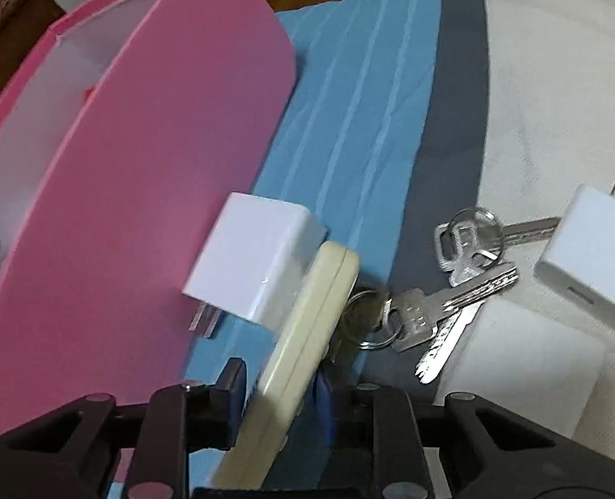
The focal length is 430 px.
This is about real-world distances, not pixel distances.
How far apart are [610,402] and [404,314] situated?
9.1 centimetres

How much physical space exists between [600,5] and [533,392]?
248 millimetres

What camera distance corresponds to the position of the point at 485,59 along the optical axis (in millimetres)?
214

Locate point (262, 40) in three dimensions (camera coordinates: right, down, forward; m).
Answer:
(-0.025, -0.125, 0.235)

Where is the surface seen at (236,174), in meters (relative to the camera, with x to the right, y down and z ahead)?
(-0.038, -0.041, 0.230)

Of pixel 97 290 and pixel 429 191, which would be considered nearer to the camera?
pixel 97 290

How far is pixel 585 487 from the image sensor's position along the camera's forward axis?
2.03 inches

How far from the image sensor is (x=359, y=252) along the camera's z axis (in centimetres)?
19.2

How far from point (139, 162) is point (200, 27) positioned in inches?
3.13

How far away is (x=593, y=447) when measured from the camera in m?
0.12

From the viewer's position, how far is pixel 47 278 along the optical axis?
14.2 cm

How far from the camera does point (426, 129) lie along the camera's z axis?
8.19 inches

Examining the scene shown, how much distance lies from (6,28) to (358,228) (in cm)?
122.0

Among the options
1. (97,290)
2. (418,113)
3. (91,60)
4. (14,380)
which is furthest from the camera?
(91,60)

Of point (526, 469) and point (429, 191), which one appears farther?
point (429, 191)

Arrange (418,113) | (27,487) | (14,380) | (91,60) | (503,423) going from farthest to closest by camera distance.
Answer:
(91,60) → (418,113) → (14,380) → (503,423) → (27,487)

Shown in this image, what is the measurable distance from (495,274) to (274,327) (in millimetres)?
93

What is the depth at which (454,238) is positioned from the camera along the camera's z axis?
0.17 m

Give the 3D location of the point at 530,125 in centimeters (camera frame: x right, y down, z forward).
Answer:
(10.8, -6.1, 18.3)

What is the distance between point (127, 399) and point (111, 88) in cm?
13.9

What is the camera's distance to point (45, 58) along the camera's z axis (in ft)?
0.98

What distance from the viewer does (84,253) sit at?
0.512 ft
